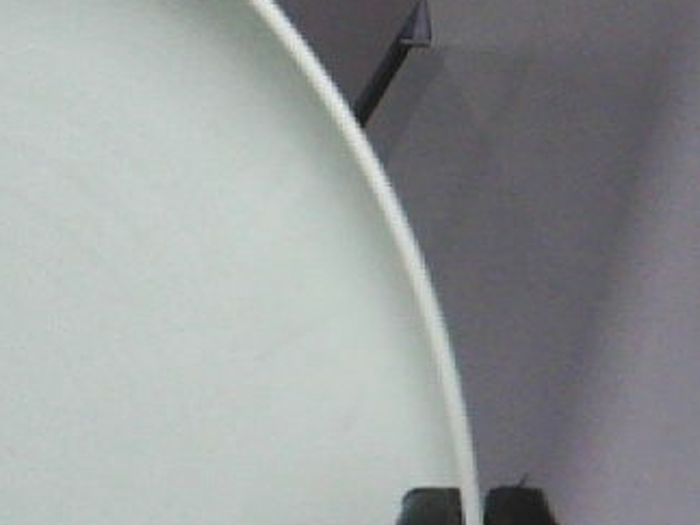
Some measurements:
Question: Am I right that pixel 183,57 is closer to the camera than pixel 532,476, or not? Write 1 for yes and 0 for no.
Answer: 1

Question: Pixel 92,326 and pixel 412,434: distance?
Answer: 1.9 in.

Question: Give the depth of pixel 412,434 relative to the camera.
Answer: 5.3 in.

Question: distance between pixel 245,107 and pixel 183,57?
Answer: 0.4 in.

Question: Does the gap between the lens and pixel 347,189 exceed 3 in? Write 1 for yes and 0 for no.
Answer: 1

Question: Guess how far pixel 92,326 is from the lens.
Answer: 5.9 in.

